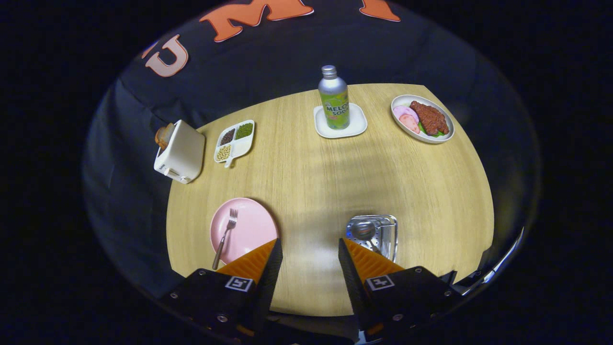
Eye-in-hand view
What distance separates the spot at pixel 422,156 from the camera?
Answer:
Close to 29.8 centimetres.
Is the spot at pixel 381,198 farther from the camera than the white toaster @ 181,151, or is it the other way around?
Answer:
The white toaster @ 181,151 is the more distant one.
how far apart the fork @ 225,237 and the white toaster @ 181,151
Answer:
About 33.2 centimetres, straight-line.
Find which of the melon soda bottle @ 334,98 and the fork @ 225,237 lies farther from the camera.
Answer:
Probably the fork.
For the log: distance between the white square saucer @ 357,127 and the spot at pixel 422,156?
Answer:
Around 18.4 centimetres, point to point.
